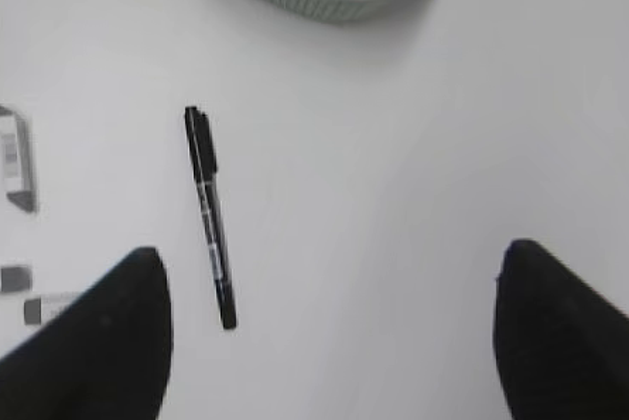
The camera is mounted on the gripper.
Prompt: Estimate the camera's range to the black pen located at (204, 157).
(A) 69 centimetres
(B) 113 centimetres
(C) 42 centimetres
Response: C

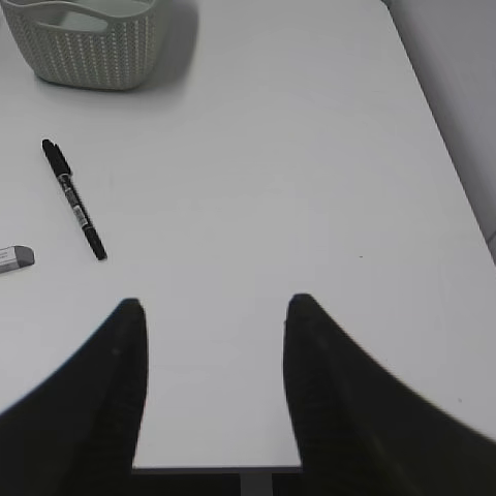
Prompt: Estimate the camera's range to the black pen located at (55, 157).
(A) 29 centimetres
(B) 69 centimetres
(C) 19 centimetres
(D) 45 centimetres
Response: D

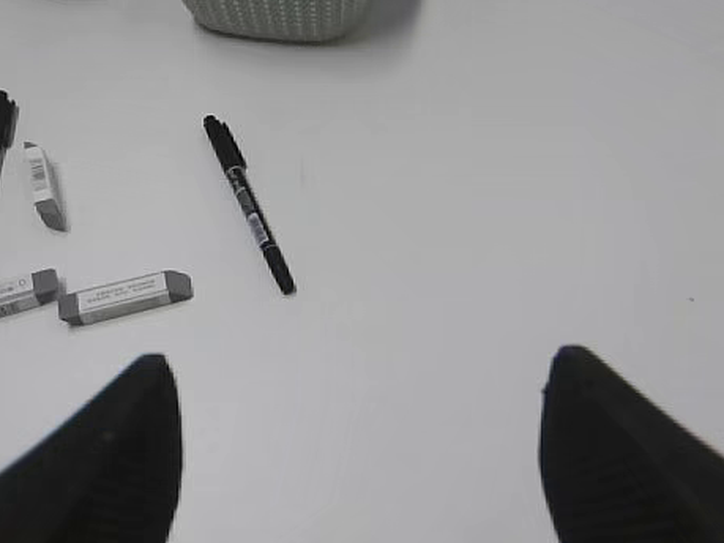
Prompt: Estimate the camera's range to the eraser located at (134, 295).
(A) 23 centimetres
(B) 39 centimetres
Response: B

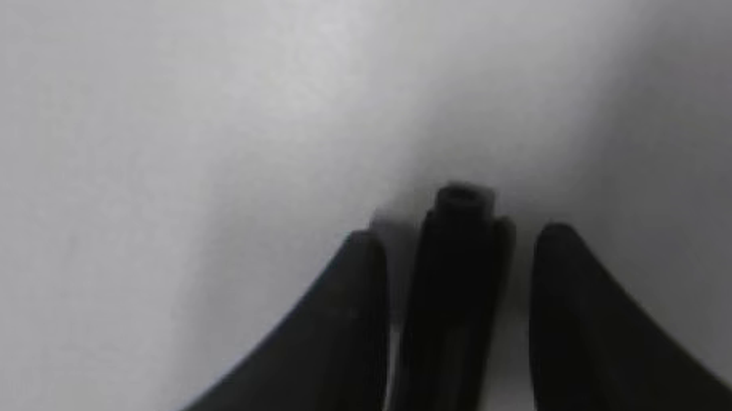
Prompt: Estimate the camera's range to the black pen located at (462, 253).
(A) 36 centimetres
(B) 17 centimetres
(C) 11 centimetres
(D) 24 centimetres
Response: C

